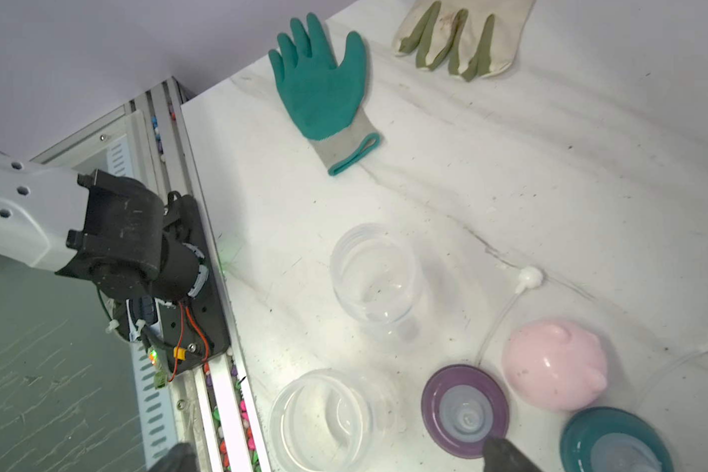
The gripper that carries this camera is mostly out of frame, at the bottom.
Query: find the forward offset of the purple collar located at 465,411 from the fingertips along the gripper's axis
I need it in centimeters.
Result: 12.5 cm
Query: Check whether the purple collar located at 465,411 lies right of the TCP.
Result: yes
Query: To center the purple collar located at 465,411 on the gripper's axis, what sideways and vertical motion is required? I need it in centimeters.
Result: right: 9.8 cm / down: 12.2 cm
